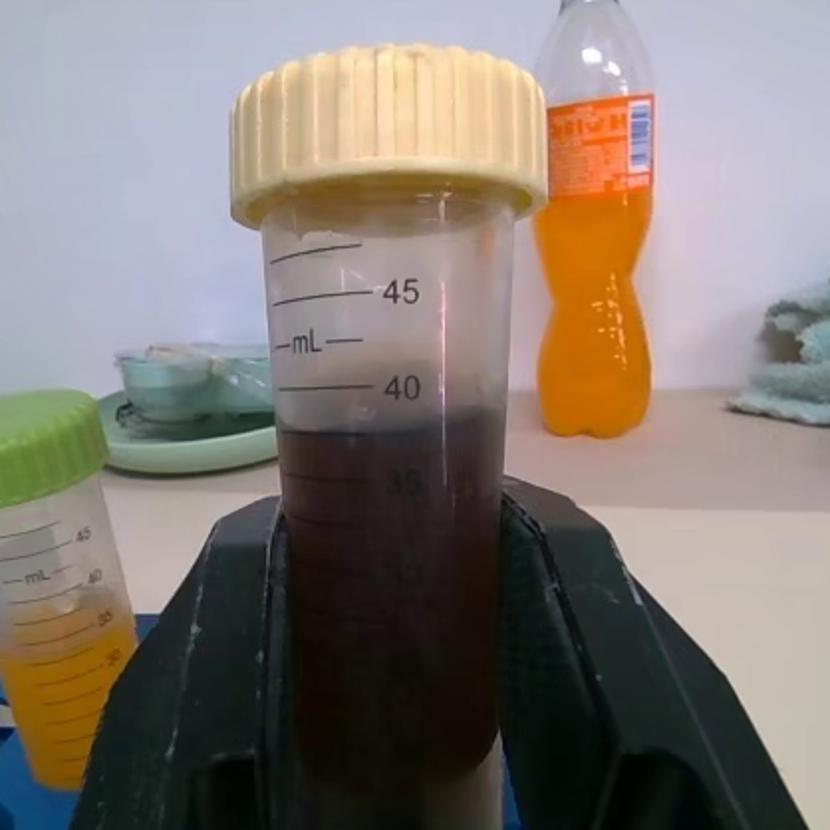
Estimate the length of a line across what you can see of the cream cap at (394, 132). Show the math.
Actual size ≈ 3.1 cm
Edges: (231, 141), (545, 125)
Apparent size = √((545 - 231)² + (141 - 125)²) = 314 px
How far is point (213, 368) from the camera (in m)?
0.446
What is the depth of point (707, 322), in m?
0.468
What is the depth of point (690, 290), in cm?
46.6
